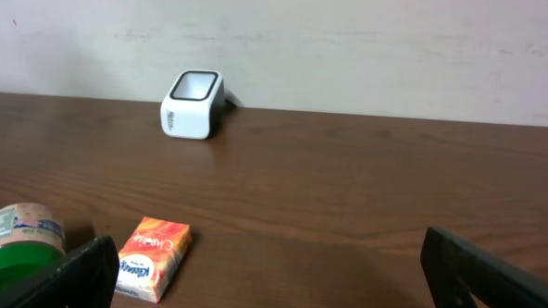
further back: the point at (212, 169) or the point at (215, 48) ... the point at (215, 48)
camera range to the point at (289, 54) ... 565 mm
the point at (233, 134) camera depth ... 529 mm
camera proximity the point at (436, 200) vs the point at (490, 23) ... the point at (436, 200)
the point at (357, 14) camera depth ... 512 mm
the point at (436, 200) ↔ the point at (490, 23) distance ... 322 mm
